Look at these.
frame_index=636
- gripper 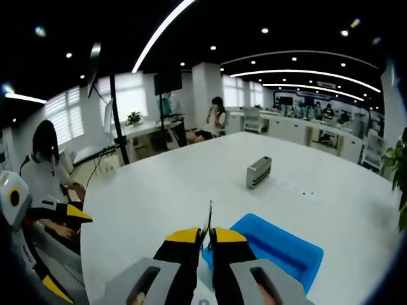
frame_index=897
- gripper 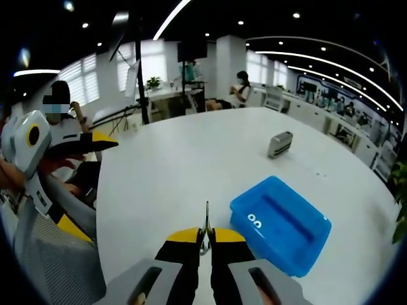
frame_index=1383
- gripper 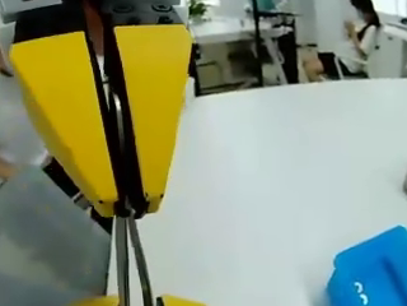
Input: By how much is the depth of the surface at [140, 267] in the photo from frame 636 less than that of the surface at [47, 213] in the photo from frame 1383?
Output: 23.6 cm.
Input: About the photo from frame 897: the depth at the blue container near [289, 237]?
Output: About 18.2 cm.
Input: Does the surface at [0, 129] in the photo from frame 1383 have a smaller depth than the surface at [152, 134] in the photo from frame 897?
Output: No.
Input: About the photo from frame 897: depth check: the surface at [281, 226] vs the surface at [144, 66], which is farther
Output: The surface at [144, 66].
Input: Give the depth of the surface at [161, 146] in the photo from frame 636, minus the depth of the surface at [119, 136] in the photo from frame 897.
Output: 200.5 cm.
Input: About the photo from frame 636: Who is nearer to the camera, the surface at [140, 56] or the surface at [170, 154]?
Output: The surface at [170, 154].
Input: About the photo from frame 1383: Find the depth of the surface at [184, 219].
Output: About 37.8 cm.
